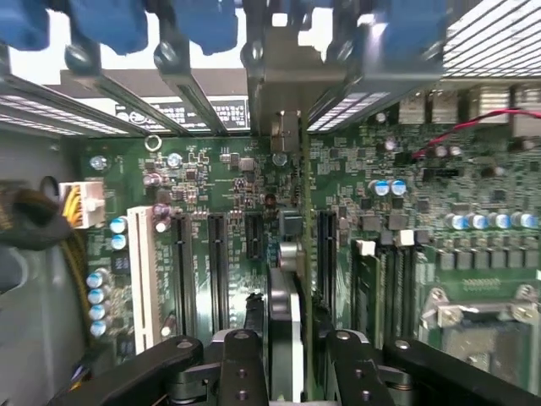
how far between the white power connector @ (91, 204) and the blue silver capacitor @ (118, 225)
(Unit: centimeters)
1.8
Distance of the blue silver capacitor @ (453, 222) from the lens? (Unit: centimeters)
18.9
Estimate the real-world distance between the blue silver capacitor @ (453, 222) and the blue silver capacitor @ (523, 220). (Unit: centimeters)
4.2
